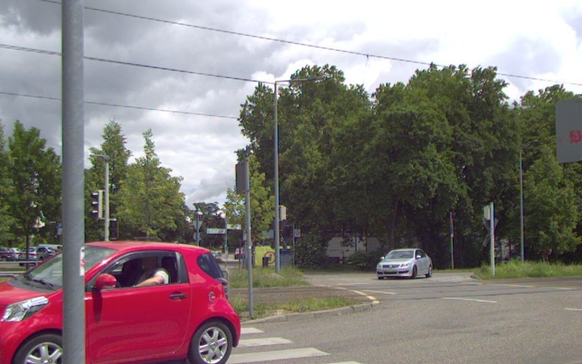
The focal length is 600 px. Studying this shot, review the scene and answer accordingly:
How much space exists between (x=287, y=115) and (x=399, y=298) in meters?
53.5

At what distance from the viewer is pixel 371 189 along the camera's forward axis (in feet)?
148

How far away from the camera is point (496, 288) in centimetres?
1840

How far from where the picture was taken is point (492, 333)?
9833mm

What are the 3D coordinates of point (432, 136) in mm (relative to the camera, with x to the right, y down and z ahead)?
(10197, -3105, 45298)

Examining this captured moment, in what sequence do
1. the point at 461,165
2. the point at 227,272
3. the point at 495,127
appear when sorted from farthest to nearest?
the point at 461,165, the point at 495,127, the point at 227,272

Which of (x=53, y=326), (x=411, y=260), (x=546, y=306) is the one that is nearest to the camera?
(x=53, y=326)

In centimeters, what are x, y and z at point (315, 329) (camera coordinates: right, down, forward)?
(40, 233, 978)

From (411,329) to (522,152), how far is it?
45561mm

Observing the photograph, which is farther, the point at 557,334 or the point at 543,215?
the point at 543,215

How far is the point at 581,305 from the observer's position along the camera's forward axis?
14214 mm

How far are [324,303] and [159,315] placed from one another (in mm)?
6797

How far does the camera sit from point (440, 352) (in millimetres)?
8107

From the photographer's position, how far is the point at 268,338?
8.70 m

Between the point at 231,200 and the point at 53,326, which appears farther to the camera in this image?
the point at 231,200

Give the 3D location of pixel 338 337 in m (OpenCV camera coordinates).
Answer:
(0.72, 2.28, 9.07)

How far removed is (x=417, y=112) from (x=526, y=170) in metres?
10.5

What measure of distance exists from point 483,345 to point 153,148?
1779 cm

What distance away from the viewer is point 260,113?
71.1 m

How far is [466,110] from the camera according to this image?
52.6 metres

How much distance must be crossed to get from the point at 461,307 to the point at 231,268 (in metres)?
7.73

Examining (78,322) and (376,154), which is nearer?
(78,322)

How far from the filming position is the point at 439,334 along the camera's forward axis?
31.5 feet
